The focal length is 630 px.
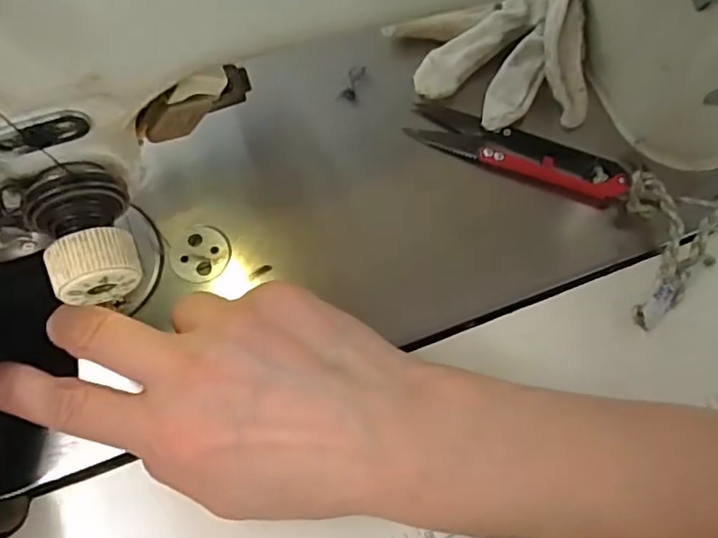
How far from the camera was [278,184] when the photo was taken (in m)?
0.317

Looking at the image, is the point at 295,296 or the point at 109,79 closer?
the point at 109,79

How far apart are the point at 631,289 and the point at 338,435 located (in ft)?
0.520

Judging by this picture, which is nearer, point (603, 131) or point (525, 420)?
point (525, 420)

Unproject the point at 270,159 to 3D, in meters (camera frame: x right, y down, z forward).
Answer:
(-0.044, -0.054, 0.312)

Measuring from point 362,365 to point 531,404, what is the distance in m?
0.061

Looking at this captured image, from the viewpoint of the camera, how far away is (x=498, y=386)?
0.223 meters

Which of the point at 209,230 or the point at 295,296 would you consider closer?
the point at 295,296

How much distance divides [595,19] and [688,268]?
13.1cm

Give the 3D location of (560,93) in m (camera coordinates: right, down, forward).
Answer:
(0.099, -0.086, 0.309)

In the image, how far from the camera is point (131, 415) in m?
0.214

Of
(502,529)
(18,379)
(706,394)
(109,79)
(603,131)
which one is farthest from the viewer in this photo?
(603,131)

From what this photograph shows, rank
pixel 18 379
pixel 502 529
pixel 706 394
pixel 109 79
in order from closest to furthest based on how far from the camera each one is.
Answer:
pixel 109 79
pixel 502 529
pixel 18 379
pixel 706 394

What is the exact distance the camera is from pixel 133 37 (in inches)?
4.79

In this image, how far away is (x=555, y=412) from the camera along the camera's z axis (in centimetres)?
22.0

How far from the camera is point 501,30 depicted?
316mm

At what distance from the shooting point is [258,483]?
0.691 ft

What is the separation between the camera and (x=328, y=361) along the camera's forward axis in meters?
0.219

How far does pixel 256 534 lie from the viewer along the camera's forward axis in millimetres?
250

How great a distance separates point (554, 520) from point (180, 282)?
180 mm

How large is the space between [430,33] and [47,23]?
0.242m

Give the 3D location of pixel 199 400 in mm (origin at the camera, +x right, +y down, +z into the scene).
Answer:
(-52, 43, 207)

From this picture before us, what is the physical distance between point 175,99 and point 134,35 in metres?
0.055
